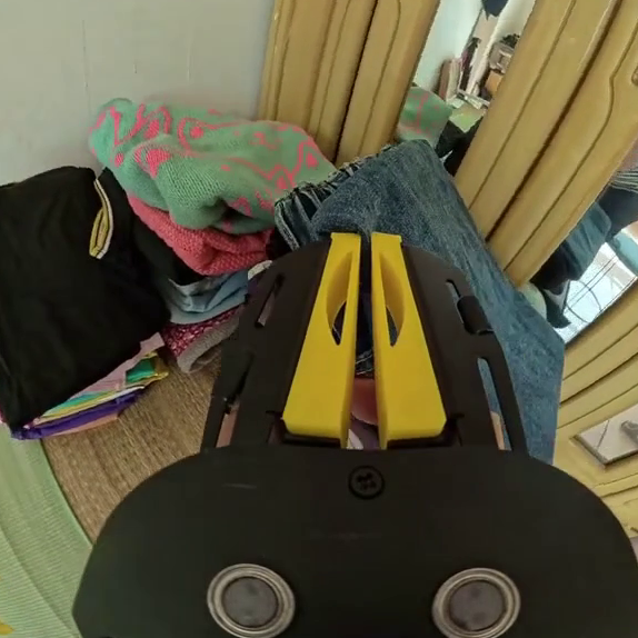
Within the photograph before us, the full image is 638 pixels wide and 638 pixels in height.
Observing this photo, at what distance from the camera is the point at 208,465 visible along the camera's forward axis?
0.057m

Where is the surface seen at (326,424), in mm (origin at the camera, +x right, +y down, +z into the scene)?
(1, 23, 67)

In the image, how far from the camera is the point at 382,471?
5.4 cm

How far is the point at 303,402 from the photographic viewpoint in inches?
2.78

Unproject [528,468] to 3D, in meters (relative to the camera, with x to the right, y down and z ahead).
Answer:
(0.038, 0.031, 0.049)

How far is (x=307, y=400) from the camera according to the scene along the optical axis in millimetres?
71

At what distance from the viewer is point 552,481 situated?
0.151 feet

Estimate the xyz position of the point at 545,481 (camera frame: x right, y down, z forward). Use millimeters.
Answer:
(40, 34, 46)

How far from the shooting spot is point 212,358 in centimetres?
60.8

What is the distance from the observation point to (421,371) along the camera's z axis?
73mm

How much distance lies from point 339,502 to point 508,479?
30mm

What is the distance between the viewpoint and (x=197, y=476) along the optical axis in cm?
5.6

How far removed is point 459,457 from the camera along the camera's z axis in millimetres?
53
